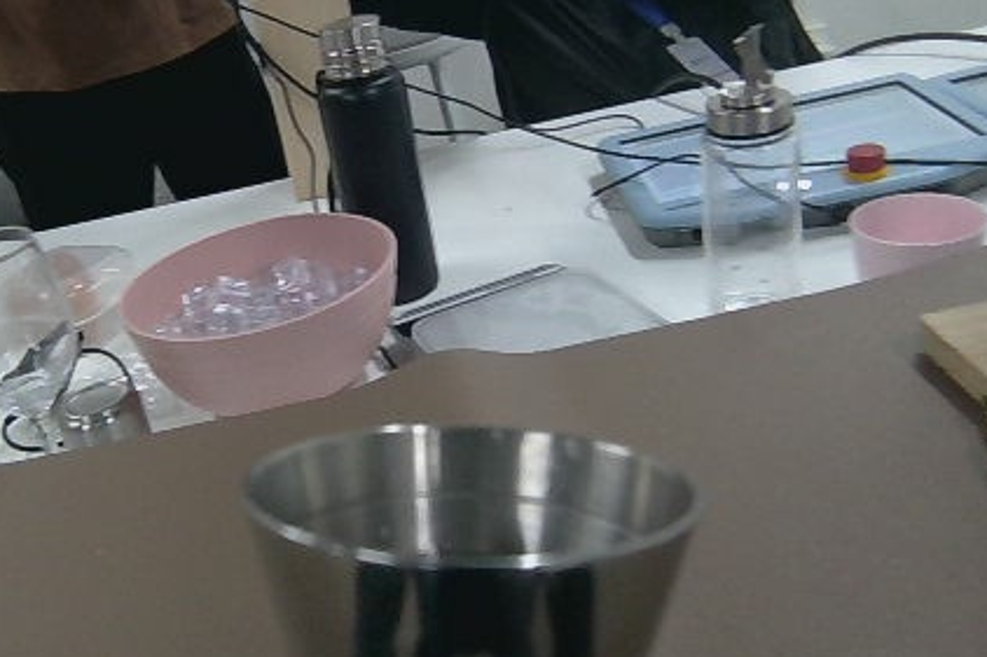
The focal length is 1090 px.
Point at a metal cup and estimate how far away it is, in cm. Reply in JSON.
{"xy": [468, 576], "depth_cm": 12.8}
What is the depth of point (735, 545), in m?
0.40
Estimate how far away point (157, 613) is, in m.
0.44
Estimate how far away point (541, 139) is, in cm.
119.0
